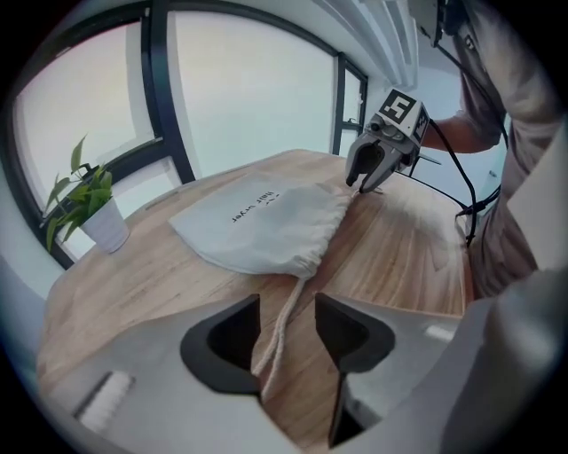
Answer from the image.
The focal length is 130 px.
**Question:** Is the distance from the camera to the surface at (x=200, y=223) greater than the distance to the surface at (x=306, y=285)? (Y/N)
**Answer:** Y

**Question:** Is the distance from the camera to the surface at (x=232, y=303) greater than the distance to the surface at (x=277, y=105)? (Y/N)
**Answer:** N

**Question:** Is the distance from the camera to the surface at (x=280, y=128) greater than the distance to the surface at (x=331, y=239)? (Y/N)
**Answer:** Y

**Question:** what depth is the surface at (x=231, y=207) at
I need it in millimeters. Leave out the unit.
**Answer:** 252

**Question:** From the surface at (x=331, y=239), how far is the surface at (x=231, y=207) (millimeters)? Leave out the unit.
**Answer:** 195

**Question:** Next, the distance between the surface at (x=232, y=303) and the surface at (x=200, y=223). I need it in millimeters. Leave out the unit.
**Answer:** 207

